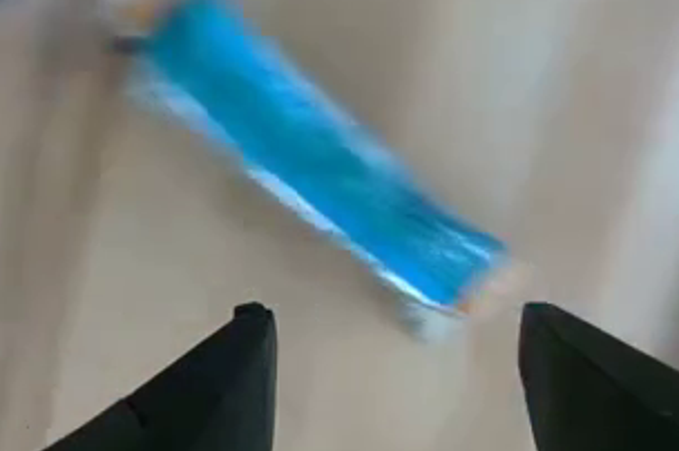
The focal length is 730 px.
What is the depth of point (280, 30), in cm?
19.3
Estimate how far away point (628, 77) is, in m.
0.225
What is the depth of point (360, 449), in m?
0.234
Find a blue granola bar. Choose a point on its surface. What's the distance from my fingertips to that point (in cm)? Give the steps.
Where the fingertips would meet: at (418, 343), depth ≈ 10.9 cm
Blue granola bar: at (304, 152), depth ≈ 17.7 cm
Forward = object depth − fingertip depth = 17.7 − 10.9 = 6.8 cm
Right of the fingertips ≈ -2.1 cm
Down from the fingertips ≈ -3.5 cm
Straight-line distance = √(forward² + right² + down²) = √(6.8² + (-2.1)² + (-3.5)²) = 7.9 cm
